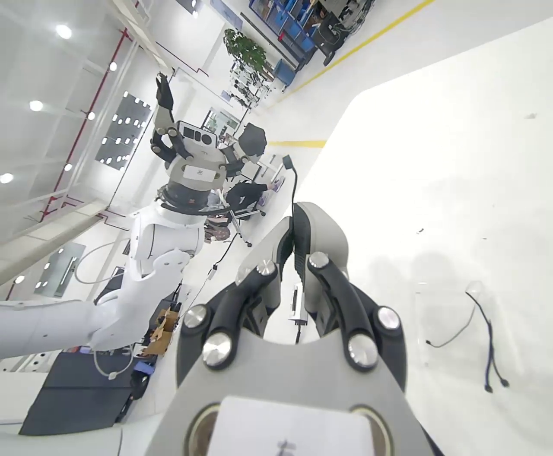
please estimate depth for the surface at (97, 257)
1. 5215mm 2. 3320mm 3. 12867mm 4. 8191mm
1.
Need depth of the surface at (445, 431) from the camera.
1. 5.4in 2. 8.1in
2.
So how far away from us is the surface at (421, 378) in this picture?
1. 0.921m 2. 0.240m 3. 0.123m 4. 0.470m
2.
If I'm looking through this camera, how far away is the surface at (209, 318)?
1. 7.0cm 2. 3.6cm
1.
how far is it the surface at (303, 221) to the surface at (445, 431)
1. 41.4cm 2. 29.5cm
2.
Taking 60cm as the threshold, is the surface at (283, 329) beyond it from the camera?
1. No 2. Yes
2.
